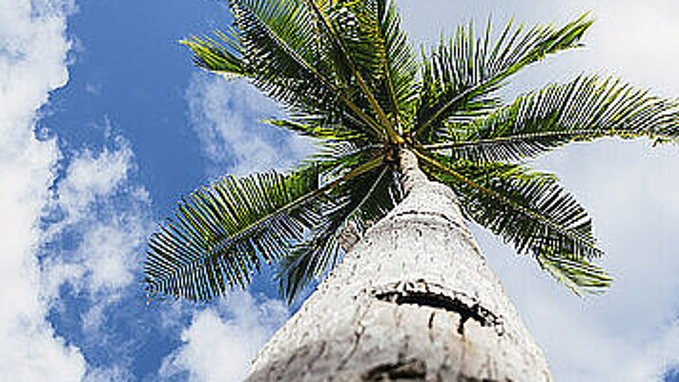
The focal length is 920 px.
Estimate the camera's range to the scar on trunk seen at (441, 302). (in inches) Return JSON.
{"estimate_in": 34.2}
